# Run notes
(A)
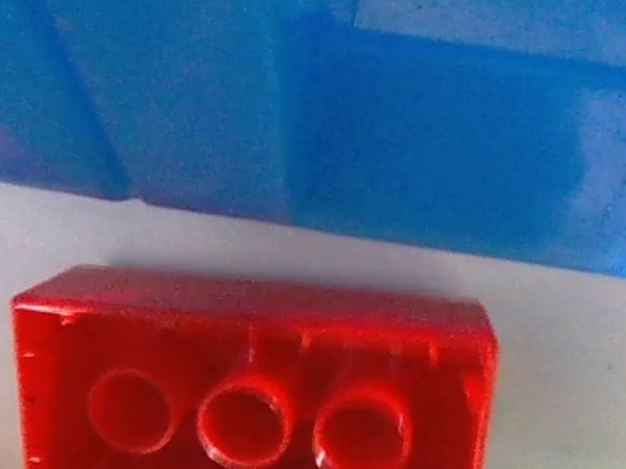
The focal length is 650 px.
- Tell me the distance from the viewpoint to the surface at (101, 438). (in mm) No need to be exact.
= 93
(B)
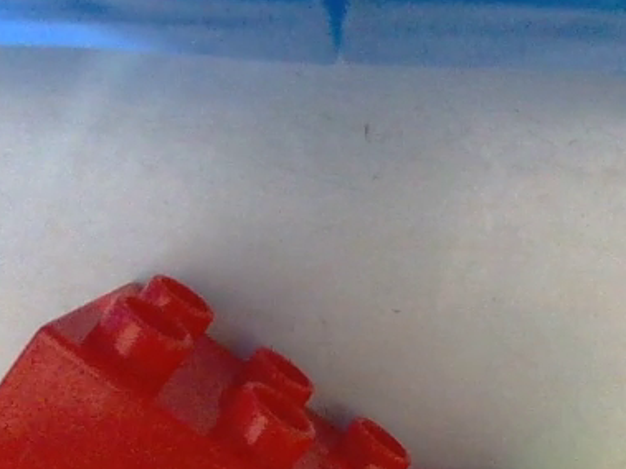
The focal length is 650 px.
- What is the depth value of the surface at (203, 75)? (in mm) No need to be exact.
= 85
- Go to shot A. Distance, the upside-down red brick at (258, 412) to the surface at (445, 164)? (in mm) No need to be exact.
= 47
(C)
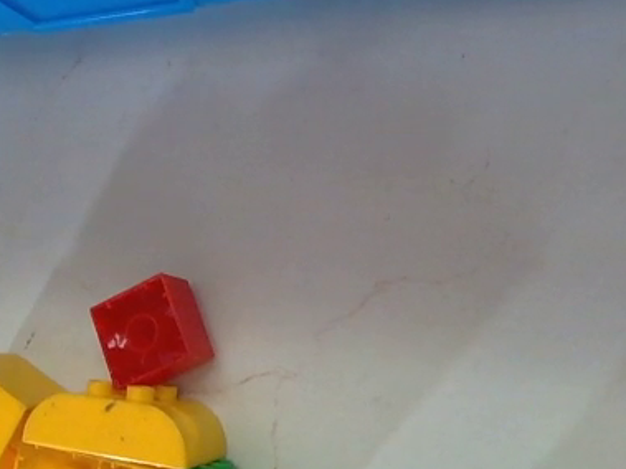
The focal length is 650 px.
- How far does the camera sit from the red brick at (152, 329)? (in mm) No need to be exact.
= 224
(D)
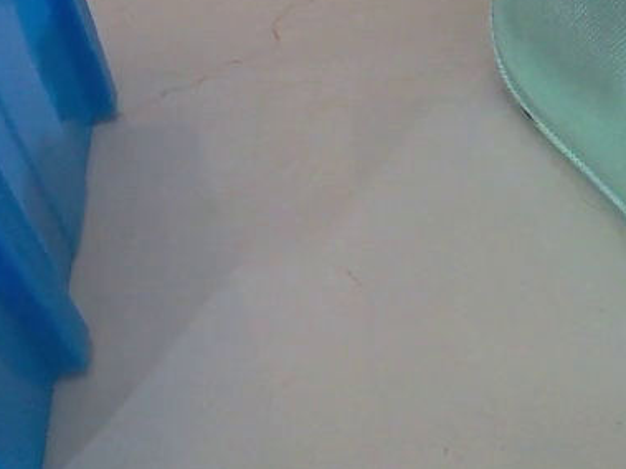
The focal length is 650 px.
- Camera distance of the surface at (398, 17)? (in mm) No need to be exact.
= 333
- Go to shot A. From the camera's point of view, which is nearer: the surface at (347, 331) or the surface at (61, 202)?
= surface at (347, 331)
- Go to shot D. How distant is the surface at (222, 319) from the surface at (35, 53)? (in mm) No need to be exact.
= 109
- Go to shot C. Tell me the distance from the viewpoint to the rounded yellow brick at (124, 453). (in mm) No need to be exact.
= 208
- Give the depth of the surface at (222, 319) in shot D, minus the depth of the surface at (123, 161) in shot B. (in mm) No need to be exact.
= 122
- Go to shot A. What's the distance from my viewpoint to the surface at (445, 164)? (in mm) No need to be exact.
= 101
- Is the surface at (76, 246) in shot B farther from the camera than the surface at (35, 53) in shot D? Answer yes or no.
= no
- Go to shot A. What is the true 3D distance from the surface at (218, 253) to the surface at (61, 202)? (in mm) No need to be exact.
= 27
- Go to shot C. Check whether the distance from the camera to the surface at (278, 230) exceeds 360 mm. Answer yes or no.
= no
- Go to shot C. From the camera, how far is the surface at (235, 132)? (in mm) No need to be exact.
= 254
